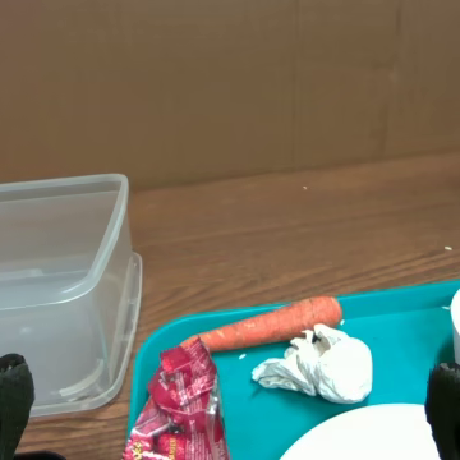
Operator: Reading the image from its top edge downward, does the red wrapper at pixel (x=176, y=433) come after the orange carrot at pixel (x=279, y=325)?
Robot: yes
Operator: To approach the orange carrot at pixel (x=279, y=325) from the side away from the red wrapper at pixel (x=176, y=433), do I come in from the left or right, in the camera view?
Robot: right
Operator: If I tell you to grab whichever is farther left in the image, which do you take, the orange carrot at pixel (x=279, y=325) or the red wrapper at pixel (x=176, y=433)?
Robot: the red wrapper
